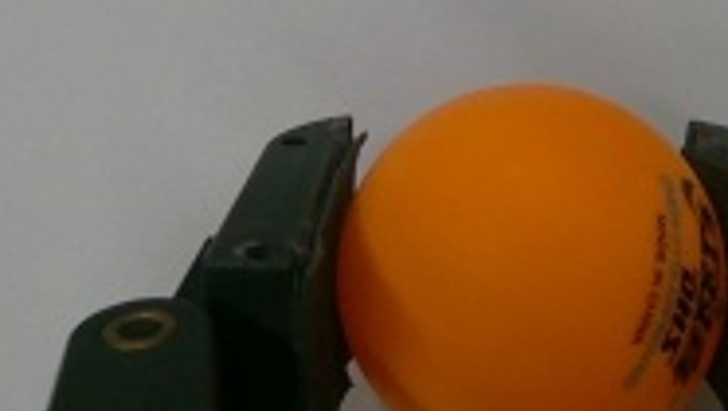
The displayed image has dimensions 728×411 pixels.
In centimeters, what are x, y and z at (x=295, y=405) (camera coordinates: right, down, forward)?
(-0.5, 1.6, 7.2)

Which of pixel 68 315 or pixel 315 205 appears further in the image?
pixel 68 315

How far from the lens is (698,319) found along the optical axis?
7.1cm

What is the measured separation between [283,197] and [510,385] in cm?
2.7

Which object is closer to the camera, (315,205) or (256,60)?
(315,205)

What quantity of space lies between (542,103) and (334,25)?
2.58 inches

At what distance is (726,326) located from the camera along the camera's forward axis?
8.2cm

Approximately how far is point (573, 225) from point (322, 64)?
0.071 metres

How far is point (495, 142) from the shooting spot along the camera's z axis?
7.3 cm

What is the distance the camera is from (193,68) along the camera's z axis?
13.4 centimetres

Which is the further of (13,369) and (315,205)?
(13,369)

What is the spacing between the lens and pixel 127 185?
128 millimetres

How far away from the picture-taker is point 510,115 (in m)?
0.074

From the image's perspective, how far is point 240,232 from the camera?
3.01 inches

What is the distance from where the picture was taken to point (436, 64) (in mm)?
129

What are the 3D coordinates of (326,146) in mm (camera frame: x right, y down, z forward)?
(-4, -6, 91)

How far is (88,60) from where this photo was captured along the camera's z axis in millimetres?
137

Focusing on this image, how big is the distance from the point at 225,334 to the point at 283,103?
2.49 inches

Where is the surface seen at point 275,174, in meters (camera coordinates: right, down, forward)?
(-0.009, -0.003, 0.087)

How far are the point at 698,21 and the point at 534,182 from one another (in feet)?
0.236
